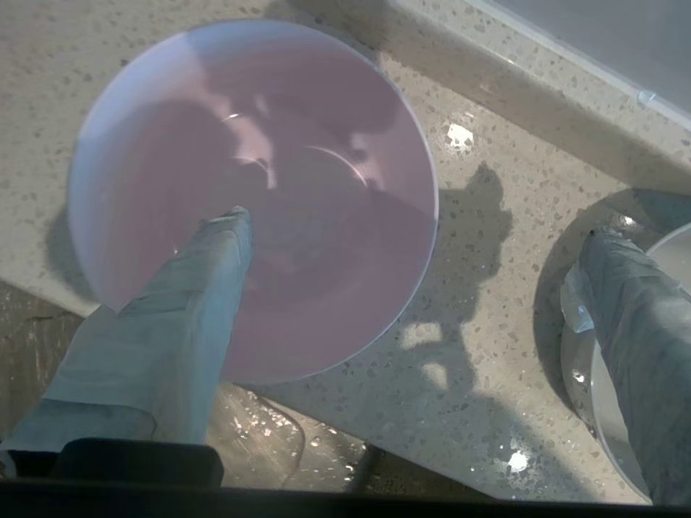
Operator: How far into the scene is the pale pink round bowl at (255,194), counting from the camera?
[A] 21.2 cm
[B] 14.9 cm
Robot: [A] 21.2 cm
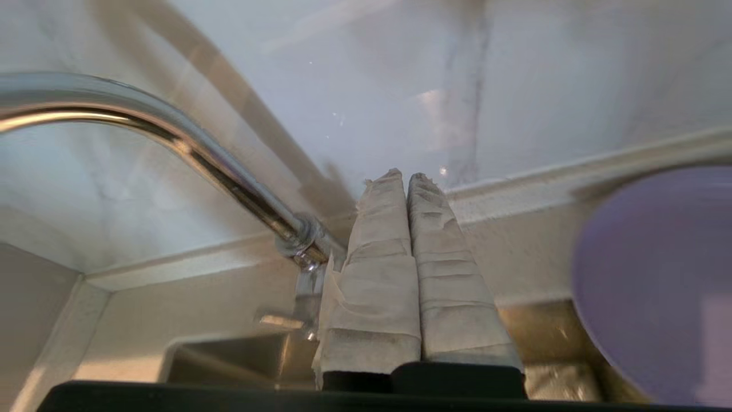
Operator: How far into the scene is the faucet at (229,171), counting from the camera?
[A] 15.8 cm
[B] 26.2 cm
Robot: [B] 26.2 cm
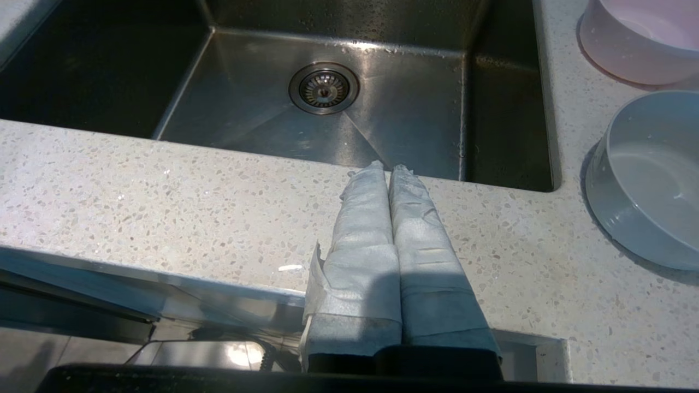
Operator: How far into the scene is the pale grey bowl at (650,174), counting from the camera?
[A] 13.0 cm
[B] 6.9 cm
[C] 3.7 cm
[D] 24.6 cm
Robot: [D] 24.6 cm
